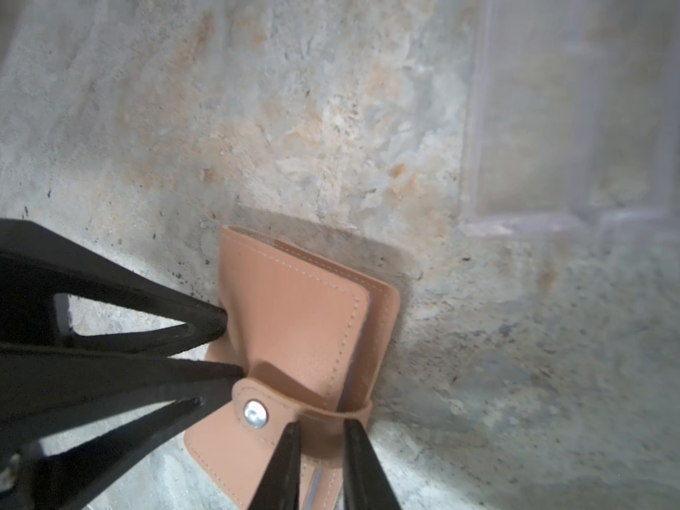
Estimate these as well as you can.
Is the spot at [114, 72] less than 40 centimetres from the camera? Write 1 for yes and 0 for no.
1
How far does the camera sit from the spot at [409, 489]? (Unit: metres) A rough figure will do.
0.11 metres
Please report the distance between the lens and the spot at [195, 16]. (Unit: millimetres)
143 millimetres
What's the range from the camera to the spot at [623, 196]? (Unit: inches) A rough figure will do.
3 inches
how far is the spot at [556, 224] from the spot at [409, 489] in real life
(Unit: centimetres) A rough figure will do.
10 centimetres
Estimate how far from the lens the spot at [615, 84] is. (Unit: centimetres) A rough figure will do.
8 centimetres
